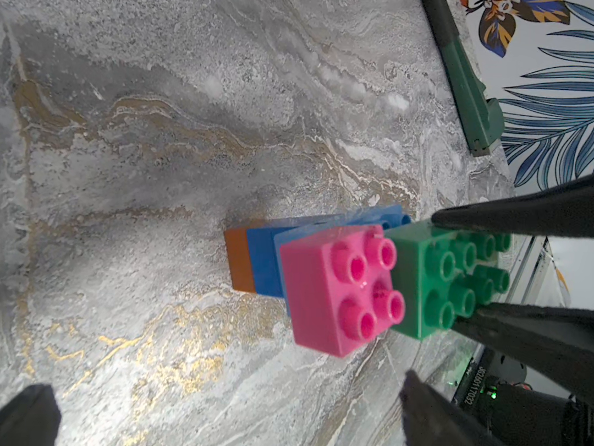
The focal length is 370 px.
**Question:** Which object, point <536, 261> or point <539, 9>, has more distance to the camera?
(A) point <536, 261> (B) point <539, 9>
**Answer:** (A)

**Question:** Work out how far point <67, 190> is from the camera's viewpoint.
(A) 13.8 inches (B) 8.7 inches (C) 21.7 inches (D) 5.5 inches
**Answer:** (D)

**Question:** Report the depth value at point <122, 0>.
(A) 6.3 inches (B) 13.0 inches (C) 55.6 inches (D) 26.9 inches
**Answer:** (A)

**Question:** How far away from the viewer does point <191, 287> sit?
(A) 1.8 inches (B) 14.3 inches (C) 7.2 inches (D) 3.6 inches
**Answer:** (C)

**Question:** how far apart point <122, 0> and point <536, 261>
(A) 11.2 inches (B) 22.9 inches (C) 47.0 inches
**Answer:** (B)

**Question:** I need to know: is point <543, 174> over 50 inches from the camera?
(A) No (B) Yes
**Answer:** (A)

